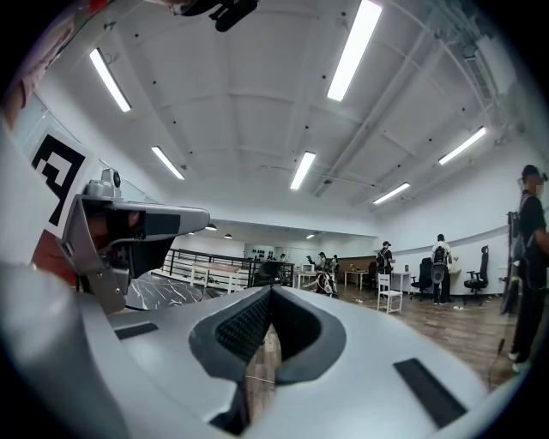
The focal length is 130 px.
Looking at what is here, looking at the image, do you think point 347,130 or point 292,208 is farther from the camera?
point 292,208

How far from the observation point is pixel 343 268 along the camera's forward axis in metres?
5.423

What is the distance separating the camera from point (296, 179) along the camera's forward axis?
268.7cm

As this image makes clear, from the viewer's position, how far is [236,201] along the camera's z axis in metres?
4.052

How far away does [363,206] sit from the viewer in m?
4.500

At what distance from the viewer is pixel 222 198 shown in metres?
4.037

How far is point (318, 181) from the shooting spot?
3.816 metres

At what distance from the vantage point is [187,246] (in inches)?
183.16

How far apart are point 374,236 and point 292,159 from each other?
4178 mm

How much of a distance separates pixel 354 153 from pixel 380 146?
0.636m

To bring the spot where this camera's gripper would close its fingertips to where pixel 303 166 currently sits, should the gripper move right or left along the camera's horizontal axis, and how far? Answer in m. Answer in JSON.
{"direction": "right", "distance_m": 0.550}

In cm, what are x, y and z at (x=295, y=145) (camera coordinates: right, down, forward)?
(49.6, -180.2, 272.4)

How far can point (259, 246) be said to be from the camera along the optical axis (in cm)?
511.5

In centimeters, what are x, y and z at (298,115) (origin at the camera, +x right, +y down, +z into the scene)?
(45.3, -203.8, 201.4)

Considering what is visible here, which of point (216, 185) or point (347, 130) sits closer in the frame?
point (347, 130)

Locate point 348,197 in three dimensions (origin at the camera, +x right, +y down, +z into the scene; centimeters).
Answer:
(269.5, -90.4, 425.3)

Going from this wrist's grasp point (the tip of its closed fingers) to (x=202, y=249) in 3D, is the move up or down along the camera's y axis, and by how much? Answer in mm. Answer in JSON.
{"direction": "down", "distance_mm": 1020}

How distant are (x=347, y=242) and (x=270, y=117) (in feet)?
17.989

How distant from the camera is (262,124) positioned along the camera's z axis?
7.731 ft

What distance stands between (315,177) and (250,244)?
3428 mm

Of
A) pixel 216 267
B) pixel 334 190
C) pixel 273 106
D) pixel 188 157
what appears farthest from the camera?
pixel 334 190

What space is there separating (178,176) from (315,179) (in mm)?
3796

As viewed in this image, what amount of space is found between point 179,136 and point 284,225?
3.842 metres

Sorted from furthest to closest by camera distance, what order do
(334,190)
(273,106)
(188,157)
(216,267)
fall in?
(334,190) → (188,157) → (216,267) → (273,106)

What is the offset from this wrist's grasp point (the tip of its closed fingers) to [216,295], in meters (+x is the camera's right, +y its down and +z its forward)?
(-0.573, 0.681, 1.032)

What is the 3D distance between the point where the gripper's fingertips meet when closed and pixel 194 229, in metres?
0.101

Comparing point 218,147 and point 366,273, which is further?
point 366,273
